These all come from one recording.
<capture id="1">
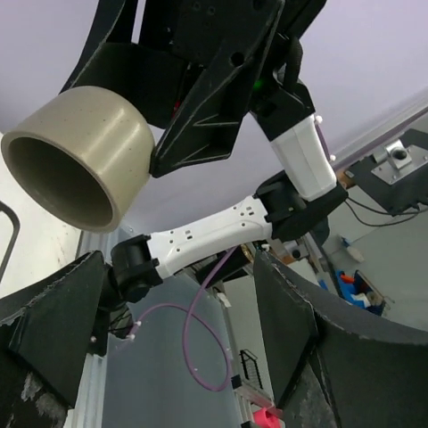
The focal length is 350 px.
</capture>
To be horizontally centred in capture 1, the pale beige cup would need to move right.
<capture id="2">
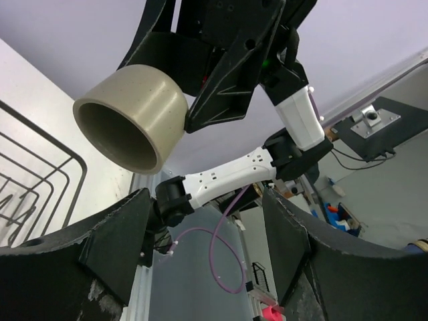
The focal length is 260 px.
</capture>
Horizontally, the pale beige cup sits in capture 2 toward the left.
